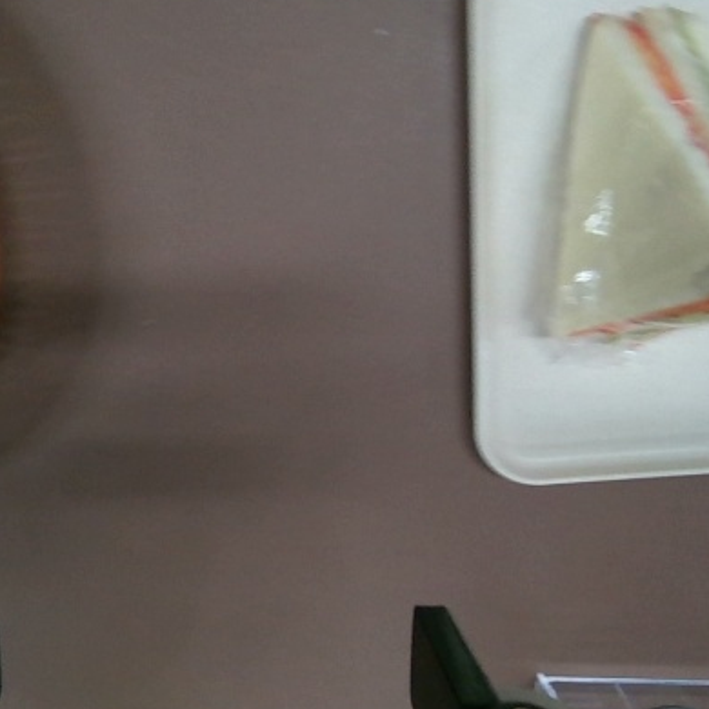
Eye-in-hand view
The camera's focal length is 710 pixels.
How far off is the cream tray at (x=640, y=424) from the hand's fingertips? Reply in plain English.
Measured at the fingertips, my distance to the cream tray at (x=640, y=424) is 0.288 meters.
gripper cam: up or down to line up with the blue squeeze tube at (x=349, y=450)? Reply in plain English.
This image doesn't seem to have a blue squeeze tube in it.
At which pixel can you see a sandwich, and how far away, in m?
(x=675, y=191), 0.313 meters
